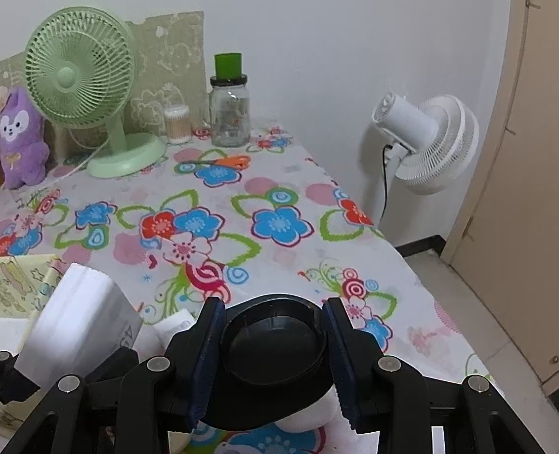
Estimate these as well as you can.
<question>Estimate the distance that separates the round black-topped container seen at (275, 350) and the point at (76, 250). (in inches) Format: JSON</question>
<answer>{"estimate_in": 14.3}</answer>
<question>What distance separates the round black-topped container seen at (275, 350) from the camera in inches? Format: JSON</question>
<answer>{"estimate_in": 4.5}</answer>
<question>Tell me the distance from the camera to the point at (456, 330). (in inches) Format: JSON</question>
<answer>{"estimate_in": 10.8}</answer>
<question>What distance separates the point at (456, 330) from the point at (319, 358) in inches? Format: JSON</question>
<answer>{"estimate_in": 9.9}</answer>
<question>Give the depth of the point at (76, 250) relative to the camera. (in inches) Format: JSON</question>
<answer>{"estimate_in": 13.8}</answer>
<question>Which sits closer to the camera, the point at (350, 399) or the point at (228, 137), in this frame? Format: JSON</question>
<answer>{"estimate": "point at (350, 399)"}</answer>
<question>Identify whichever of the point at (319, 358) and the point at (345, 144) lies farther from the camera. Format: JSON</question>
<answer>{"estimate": "point at (345, 144)"}</answer>
